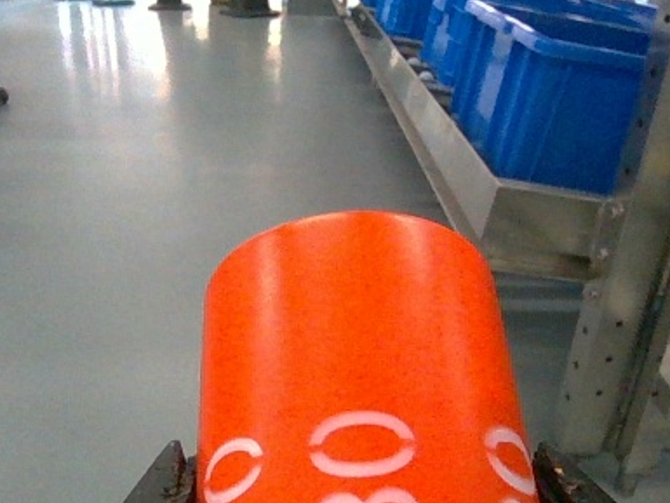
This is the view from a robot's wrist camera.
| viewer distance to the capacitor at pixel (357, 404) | 8 cm |
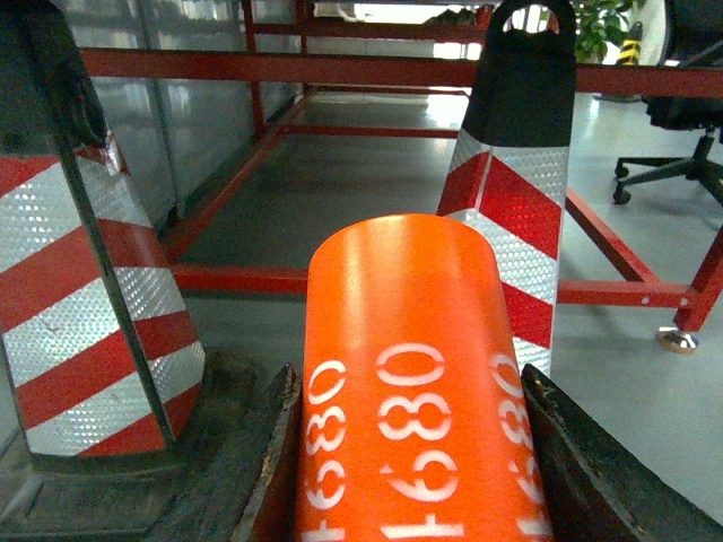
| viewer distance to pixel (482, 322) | 8 cm |
